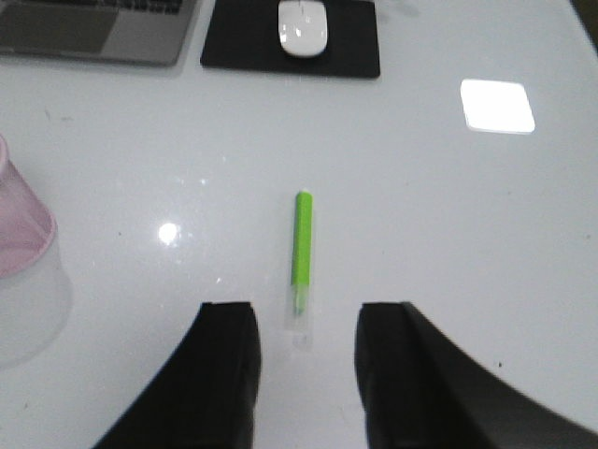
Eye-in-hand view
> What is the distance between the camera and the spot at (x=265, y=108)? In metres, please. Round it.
about 0.49 metres
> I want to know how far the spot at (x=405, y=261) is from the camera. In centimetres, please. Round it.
about 40 centimetres
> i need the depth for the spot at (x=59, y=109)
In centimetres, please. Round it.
about 48 centimetres
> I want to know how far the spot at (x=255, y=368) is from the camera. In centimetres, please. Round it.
about 10 centimetres
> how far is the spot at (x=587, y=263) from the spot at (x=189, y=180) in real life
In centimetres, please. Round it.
about 37 centimetres
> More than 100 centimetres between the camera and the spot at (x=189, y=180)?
no
